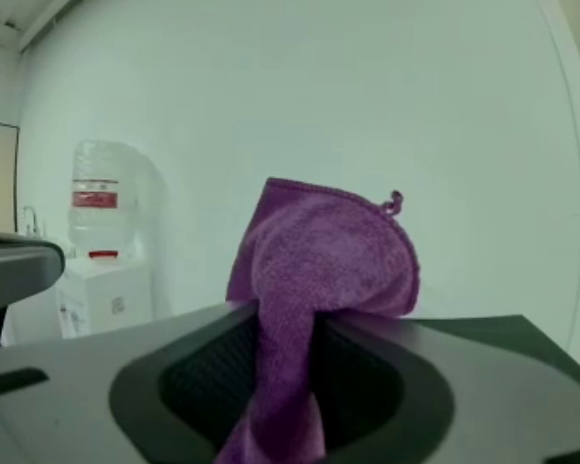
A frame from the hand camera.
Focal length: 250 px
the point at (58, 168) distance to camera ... 52.2 inches
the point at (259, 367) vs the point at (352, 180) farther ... The point at (352, 180)
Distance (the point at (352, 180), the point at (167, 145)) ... 29.9 inches
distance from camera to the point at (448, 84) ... 23.7 inches
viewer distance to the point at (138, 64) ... 38.6 inches
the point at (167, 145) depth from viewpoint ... 37.2 inches
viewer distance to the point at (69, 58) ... 49.3 inches
